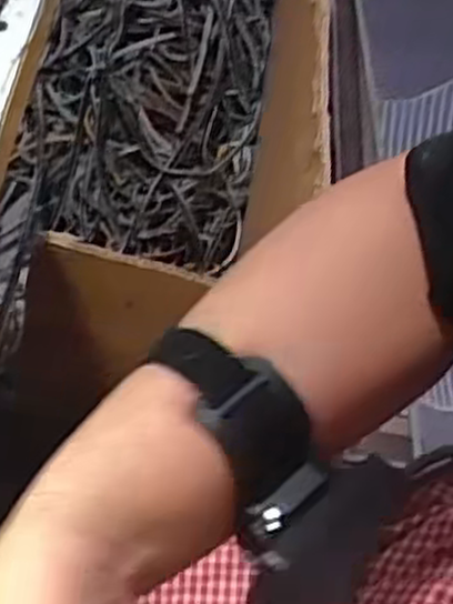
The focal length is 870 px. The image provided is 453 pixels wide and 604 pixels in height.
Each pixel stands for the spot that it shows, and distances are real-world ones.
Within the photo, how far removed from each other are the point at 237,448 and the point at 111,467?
4.6 centimetres

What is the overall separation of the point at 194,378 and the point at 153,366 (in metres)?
0.017

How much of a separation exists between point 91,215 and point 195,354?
679 mm

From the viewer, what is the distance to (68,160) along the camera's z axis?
3.205 feet

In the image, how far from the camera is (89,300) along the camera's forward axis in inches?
22.42

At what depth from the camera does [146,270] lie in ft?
1.760

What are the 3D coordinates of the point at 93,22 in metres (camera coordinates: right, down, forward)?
(-0.153, -0.322, 0.980)

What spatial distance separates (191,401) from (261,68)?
29.70 inches

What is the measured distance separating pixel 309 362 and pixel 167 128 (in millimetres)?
673

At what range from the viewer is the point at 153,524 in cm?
28.3

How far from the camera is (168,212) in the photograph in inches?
37.22

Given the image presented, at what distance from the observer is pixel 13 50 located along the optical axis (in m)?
0.506

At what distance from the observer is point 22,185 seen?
0.999 m

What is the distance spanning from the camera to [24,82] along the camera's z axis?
1.634 feet

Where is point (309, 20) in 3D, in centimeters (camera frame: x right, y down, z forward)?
(7.1, -24.7, 76.5)

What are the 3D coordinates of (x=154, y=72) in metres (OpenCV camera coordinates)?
(-0.079, -0.251, 0.940)

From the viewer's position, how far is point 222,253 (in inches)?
38.64
